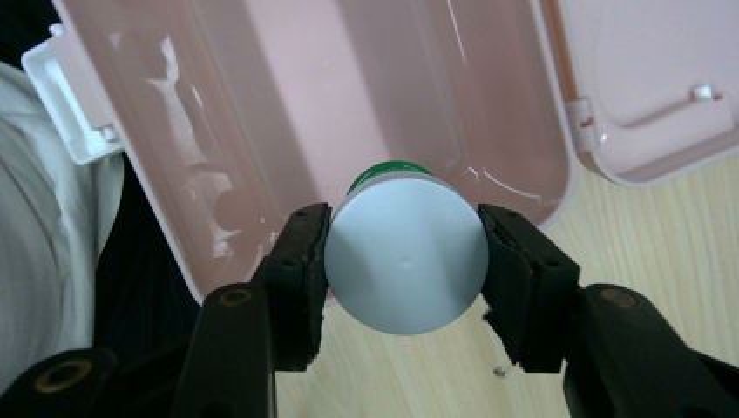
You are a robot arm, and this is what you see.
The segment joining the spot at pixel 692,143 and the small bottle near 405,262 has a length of 0.167 m.
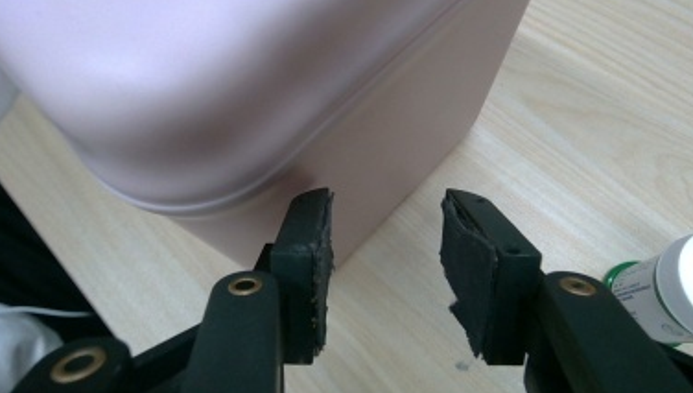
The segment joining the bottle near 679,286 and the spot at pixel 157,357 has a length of 0.161 m.
